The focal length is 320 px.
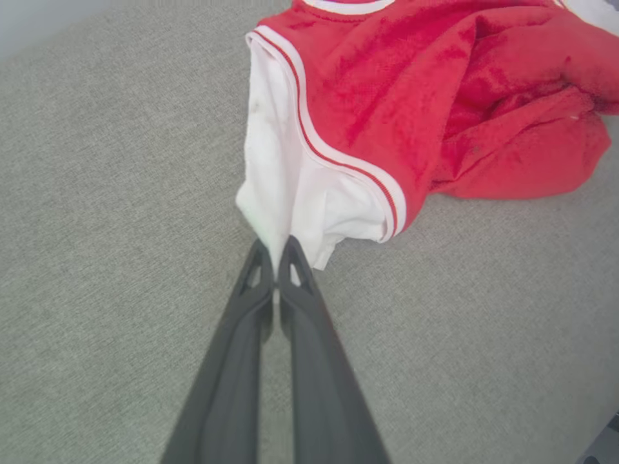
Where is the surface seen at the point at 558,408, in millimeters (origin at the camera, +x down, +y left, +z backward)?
(114, -160, -207)

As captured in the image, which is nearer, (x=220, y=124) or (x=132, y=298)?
(x=132, y=298)

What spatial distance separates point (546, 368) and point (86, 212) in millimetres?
315

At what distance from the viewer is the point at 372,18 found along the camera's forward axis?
8.43 inches

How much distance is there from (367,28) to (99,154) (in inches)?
7.95

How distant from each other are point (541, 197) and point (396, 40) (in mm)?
152

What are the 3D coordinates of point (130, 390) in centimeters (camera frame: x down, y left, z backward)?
(8.8, 9.9, -16.9)

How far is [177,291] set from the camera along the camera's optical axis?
0.185 meters

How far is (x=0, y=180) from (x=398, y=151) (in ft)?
0.866

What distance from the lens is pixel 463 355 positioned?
0.201 metres

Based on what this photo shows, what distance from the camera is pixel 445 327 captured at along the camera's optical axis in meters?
0.202

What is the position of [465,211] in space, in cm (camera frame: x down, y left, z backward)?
(-1.4, -10.7, -22.2)

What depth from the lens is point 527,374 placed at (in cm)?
20.8

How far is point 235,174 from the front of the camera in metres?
0.208

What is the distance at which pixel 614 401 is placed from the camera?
215 millimetres

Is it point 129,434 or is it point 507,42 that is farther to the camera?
point 507,42

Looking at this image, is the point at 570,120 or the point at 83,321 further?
the point at 570,120

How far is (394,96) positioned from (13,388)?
283mm

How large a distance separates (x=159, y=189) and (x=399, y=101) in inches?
6.46

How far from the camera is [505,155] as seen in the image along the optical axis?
210 mm

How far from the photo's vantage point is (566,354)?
21.6cm
